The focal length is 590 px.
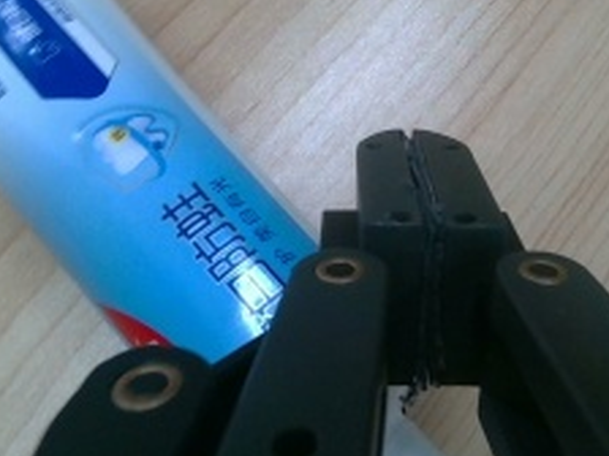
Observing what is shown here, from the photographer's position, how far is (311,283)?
7.4 centimetres

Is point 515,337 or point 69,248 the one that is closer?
point 515,337

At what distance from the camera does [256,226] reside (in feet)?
0.344

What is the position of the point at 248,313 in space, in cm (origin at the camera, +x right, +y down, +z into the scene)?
(-0.9, 1.4, 10.1)

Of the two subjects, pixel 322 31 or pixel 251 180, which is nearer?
pixel 251 180

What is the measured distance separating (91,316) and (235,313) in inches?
1.61

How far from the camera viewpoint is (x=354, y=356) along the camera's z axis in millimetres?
61

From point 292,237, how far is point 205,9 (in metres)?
0.073

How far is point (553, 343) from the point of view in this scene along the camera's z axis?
0.200ft

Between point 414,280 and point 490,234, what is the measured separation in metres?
0.013

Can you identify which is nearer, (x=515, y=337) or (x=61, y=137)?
(x=515, y=337)

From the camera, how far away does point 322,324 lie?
0.219 ft

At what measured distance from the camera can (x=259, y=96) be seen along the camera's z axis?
13.8 centimetres

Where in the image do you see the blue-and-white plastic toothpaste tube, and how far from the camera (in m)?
(50,120), 0.105 m

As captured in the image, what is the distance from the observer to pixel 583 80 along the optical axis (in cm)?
13.6

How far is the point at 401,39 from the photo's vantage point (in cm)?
14.0

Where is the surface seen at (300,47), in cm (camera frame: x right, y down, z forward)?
(-0.1, -4.4, 14.1)
